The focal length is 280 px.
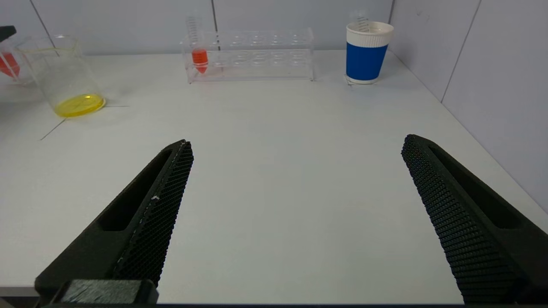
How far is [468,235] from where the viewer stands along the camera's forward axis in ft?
0.267

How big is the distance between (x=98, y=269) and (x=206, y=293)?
171mm

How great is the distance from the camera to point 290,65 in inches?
21.50

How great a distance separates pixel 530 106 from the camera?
287 mm

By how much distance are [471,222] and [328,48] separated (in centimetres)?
65.8

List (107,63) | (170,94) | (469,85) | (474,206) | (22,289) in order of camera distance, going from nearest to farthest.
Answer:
(474,206), (22,289), (469,85), (170,94), (107,63)

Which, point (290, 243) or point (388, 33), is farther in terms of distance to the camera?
point (388, 33)

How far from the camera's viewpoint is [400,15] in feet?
1.915

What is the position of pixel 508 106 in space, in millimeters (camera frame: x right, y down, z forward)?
(264, -58, 314)

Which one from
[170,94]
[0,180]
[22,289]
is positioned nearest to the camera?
[22,289]

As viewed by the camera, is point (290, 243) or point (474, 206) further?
point (290, 243)

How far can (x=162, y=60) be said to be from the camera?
634mm

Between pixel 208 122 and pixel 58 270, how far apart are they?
14.29 inches

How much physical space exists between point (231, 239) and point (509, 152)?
1.057 ft

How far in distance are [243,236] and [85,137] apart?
295 mm

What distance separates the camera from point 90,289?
0.060 metres

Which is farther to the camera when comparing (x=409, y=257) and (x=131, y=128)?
(x=131, y=128)

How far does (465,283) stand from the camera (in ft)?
0.271

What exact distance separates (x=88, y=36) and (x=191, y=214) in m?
0.622

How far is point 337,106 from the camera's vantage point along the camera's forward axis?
444 mm

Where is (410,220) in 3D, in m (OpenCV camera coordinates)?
(0.129, 0.060, 0.267)

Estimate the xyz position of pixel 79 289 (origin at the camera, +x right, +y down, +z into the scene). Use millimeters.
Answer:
(-43, 29, 60)

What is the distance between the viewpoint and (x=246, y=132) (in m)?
0.393
